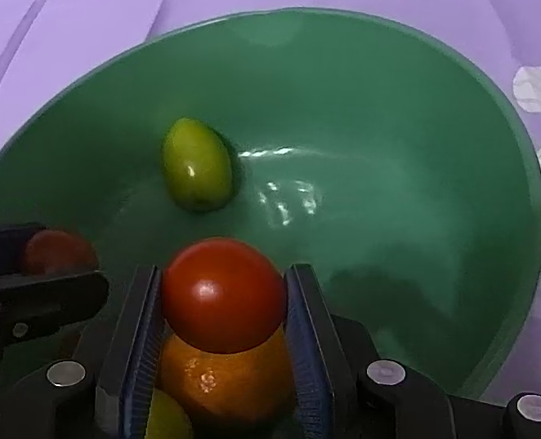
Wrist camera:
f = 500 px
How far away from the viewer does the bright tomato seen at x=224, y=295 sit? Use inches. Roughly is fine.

About 4 in from the camera.

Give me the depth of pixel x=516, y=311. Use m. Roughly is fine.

0.11 m.

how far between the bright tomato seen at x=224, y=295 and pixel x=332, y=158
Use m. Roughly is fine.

Looks like 0.14 m.

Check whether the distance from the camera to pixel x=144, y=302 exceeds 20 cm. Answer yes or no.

No.

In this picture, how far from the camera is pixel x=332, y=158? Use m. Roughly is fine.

The camera is 0.24 m from pixel x=332, y=158.

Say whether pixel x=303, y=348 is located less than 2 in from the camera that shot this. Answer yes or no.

No.

